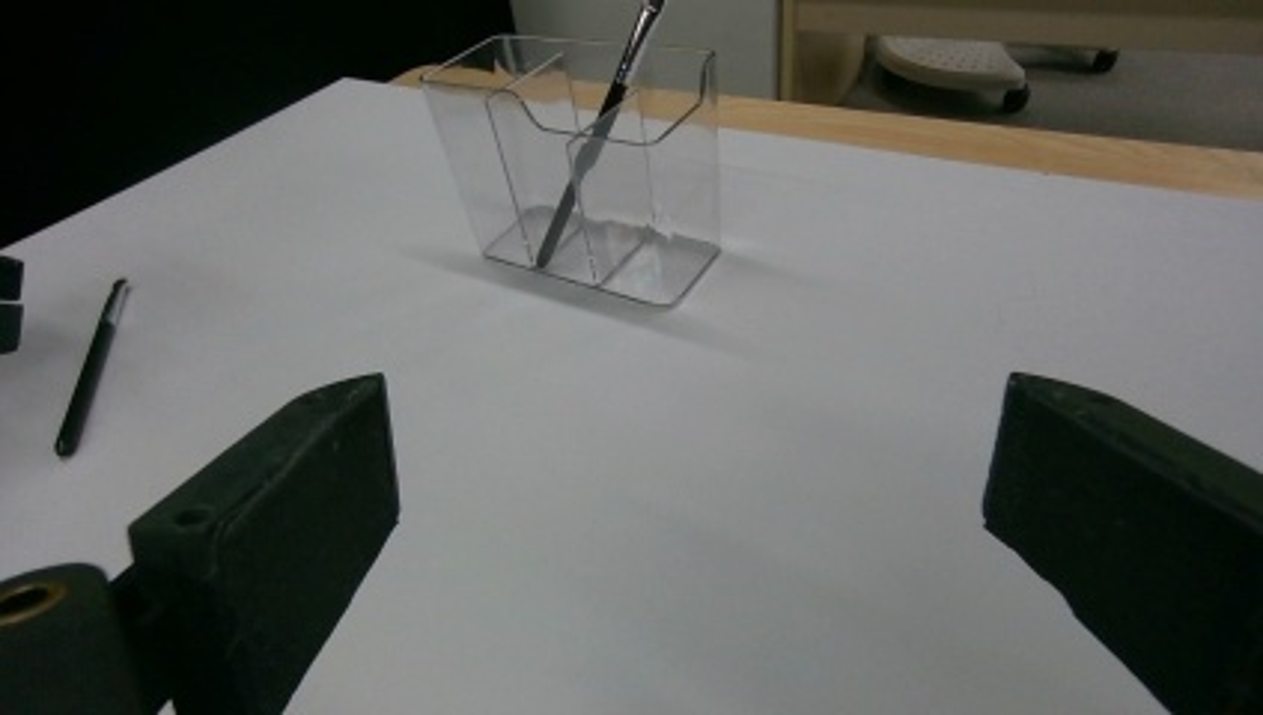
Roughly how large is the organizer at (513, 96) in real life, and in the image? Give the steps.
Actual size ≈ 13.1 cm
Opposite edges: (454, 171), (716, 171)
Size in pixels = 716 - 454 = 262 px
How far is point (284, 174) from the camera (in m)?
0.483
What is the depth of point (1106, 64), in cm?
169.9
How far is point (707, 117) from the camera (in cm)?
27.8
